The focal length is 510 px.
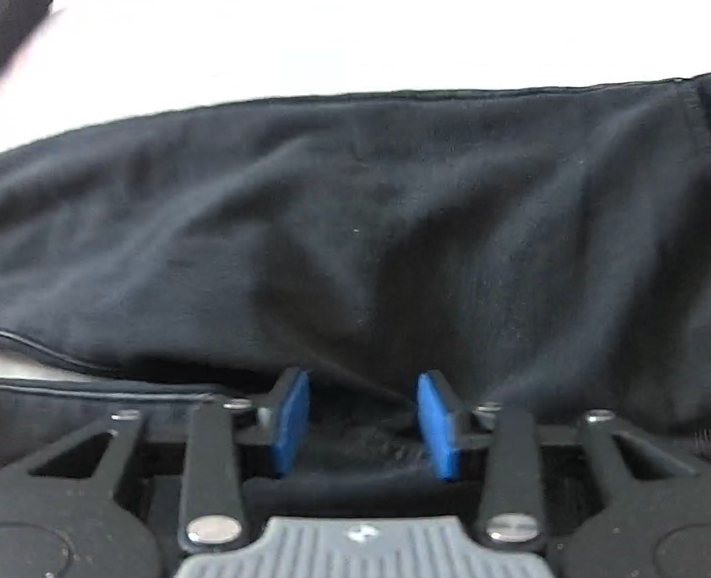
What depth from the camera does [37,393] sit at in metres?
0.23

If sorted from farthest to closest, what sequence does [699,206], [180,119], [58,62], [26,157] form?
[58,62] > [26,157] > [180,119] > [699,206]

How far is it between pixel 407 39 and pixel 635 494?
36.2 centimetres

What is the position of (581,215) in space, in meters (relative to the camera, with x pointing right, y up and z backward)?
(0.100, 0.032, -0.211)

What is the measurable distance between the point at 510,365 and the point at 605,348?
0.131 feet

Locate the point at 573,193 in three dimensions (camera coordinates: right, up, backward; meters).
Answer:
(0.100, 0.043, -0.217)

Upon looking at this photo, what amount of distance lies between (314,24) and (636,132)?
283mm

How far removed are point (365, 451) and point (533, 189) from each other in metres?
0.14

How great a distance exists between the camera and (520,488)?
0.07 meters

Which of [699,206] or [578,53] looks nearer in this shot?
[699,206]

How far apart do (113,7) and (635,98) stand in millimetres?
575

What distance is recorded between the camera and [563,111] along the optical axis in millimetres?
236

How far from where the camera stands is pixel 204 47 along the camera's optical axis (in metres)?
0.40

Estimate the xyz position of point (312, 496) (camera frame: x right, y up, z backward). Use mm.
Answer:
(-15, -70, -163)

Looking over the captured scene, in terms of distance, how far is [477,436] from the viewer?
0.09m

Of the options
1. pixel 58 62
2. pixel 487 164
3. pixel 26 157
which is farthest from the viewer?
pixel 58 62

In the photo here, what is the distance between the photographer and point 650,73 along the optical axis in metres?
0.29

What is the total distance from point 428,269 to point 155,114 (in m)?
0.22

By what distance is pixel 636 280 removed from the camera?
0.609ft

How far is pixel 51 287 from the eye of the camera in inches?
10.66

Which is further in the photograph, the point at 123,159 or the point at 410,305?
the point at 123,159

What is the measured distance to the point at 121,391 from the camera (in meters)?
0.21
